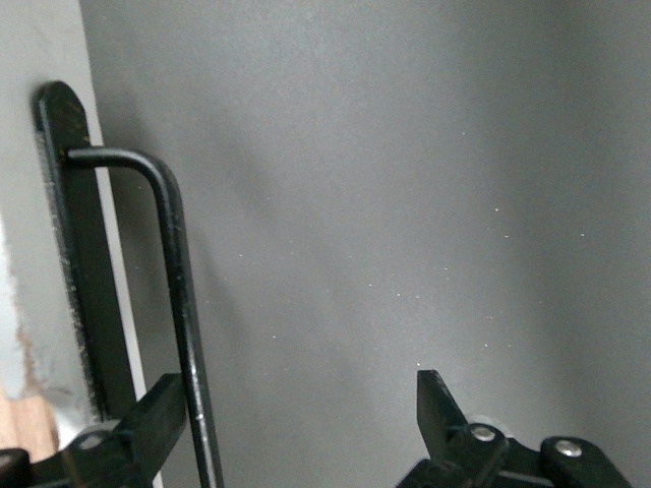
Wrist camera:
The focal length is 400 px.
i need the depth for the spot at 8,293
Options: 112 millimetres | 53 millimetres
112 millimetres
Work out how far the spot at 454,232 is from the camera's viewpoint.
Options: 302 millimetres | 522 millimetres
302 millimetres
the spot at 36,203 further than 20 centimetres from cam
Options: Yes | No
No
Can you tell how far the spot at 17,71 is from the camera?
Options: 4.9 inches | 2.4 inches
4.9 inches
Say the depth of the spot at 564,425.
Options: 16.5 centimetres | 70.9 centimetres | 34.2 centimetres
34.2 centimetres
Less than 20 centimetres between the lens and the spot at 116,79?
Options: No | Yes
No
